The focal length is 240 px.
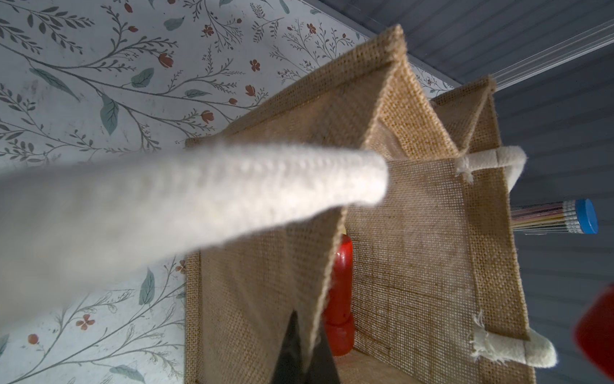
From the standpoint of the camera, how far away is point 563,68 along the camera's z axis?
607mm

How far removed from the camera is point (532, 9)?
1.631 ft

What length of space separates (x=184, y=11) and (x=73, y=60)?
0.140m

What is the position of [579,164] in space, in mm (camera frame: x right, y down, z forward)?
(644, -61, 585)

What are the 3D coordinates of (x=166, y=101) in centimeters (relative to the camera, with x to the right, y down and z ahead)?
(-16.7, -10.1, 28.3)

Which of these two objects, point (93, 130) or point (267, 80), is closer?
point (93, 130)

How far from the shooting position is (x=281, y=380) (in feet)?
0.212

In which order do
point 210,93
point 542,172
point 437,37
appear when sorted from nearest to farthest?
point 210,93, point 437,37, point 542,172

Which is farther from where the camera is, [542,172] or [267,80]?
[542,172]

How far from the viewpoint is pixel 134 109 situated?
0.264m

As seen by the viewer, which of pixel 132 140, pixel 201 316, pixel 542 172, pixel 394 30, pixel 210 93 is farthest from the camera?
pixel 542 172

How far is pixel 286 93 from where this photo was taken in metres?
0.115

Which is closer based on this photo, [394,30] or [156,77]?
[394,30]

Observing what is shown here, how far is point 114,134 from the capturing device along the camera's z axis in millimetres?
251

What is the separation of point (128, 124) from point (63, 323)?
0.186 m

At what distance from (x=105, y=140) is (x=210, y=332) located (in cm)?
21.0

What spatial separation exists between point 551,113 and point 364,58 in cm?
82.2

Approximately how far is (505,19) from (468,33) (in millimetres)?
66

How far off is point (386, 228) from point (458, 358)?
0.117m

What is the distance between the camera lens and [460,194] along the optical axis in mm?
212

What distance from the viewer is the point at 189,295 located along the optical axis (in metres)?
0.245

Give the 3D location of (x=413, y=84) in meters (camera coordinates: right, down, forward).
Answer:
(0.039, -0.037, 0.089)

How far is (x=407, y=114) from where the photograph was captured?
111 millimetres
